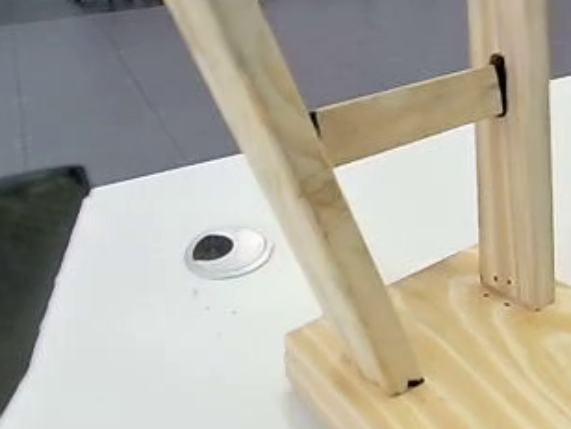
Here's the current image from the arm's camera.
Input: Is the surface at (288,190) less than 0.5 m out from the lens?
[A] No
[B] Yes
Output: [B] Yes
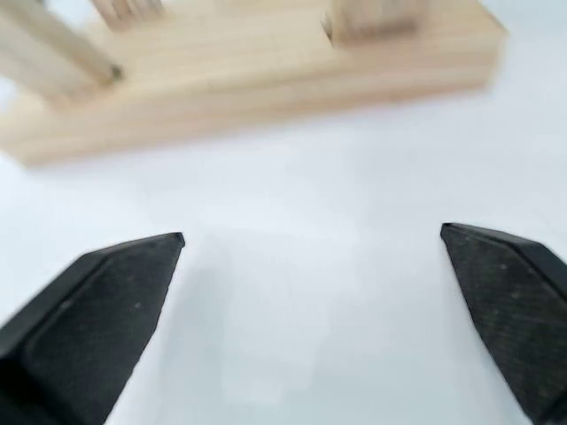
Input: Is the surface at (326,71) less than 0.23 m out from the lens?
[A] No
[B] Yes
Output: [B] Yes
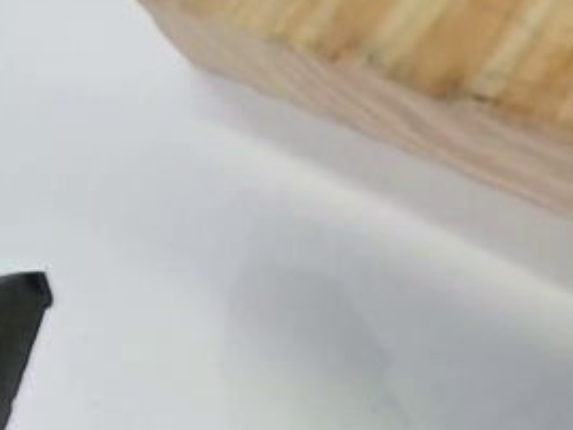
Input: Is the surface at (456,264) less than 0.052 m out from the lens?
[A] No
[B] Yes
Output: [A] No
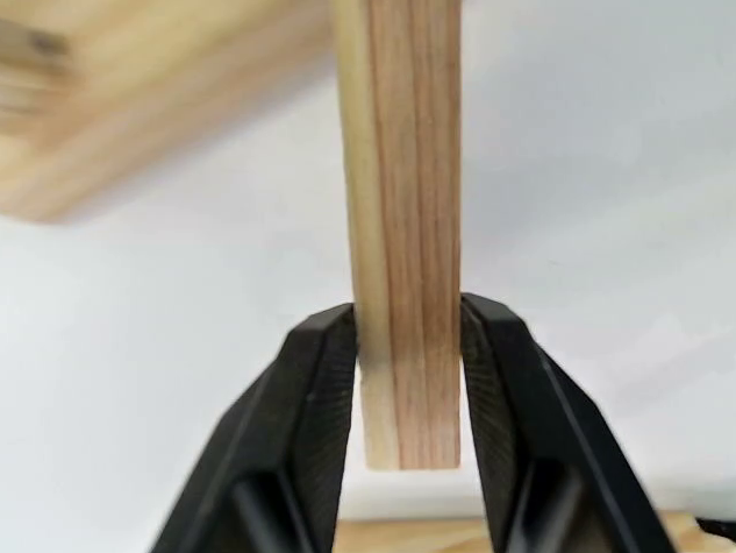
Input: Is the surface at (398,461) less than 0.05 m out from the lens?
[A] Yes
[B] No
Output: [B] No
